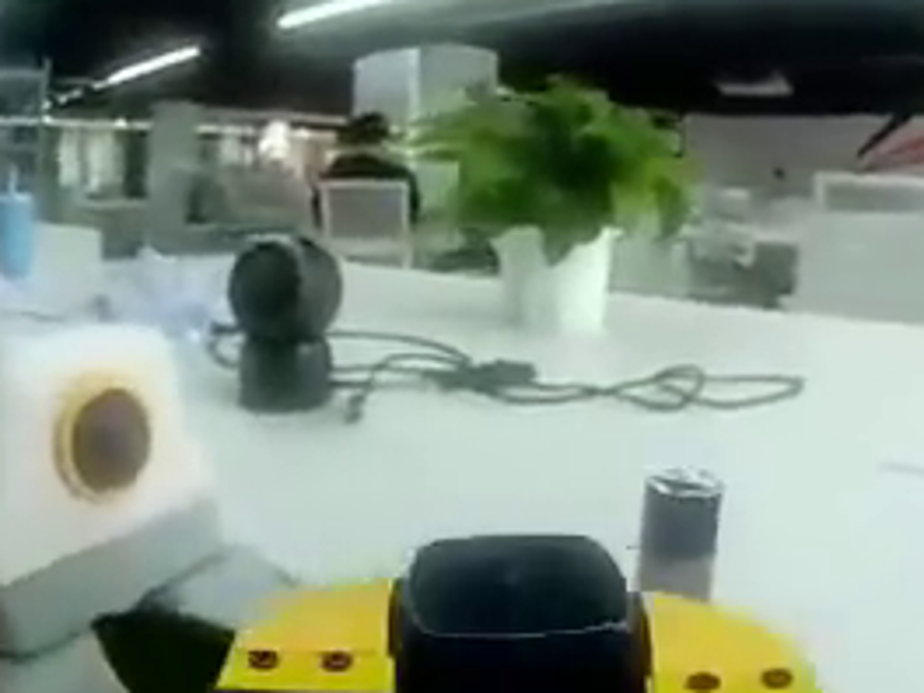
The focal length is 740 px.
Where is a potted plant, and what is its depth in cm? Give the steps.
Pixel: (565, 169)
Edge pixels: (487, 237), (678, 135)
Apparent size = √((678 - 487)² + (237 - 135)²) = 217 px
True size ≈ 26.9 cm
Distance = focal length · true size / apparent size = 740 · 26.9 / 217 = 91.7 cm
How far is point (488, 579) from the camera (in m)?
0.097
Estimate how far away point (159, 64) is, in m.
4.887
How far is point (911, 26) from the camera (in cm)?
454.0
